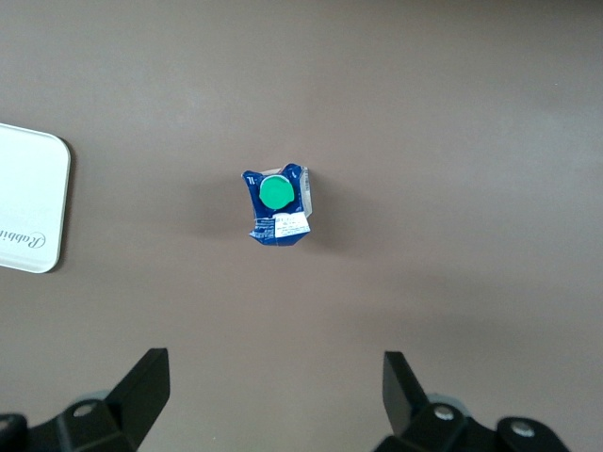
For the TCP to aim directly at the green cap, the required in-plane correction is 0.013 meters left and 0.070 meters up.
Counting only the direction the gripper points, the green cap is ahead of the jaw tips by 0.200 meters.
